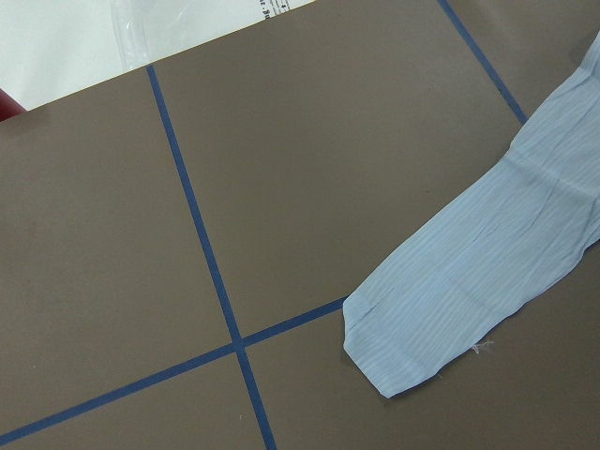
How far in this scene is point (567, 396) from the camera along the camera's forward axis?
0.413m

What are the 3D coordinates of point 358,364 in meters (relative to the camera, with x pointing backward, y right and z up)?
(-0.442, 0.059, -0.138)

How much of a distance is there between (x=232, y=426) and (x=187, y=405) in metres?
0.052

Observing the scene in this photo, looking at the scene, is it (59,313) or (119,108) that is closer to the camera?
(59,313)

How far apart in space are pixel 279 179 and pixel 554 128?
1.066 ft

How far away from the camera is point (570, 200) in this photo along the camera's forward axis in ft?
1.556

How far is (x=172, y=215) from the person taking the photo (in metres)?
0.521

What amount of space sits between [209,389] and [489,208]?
35.8 centimetres

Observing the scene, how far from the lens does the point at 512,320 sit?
0.441 meters

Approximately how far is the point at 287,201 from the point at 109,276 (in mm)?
223

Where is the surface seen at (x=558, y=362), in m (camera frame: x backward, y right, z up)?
(-0.424, 0.252, -0.132)

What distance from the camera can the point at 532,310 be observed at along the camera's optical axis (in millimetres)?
442

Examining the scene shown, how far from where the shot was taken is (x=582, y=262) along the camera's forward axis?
0.452 meters

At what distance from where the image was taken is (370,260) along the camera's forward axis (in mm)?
477

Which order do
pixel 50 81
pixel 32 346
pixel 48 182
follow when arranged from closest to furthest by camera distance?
pixel 32 346 < pixel 48 182 < pixel 50 81

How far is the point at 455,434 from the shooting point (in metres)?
0.414

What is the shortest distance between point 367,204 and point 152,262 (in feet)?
0.839

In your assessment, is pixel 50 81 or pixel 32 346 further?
pixel 50 81

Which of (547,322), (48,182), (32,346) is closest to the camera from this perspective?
(547,322)

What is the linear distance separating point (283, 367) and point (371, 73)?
14.71 inches

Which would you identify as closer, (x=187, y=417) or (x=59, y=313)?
(x=187, y=417)

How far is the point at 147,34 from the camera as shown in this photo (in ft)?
2.458

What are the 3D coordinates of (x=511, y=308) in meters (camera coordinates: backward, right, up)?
(-0.444, 0.215, -0.083)
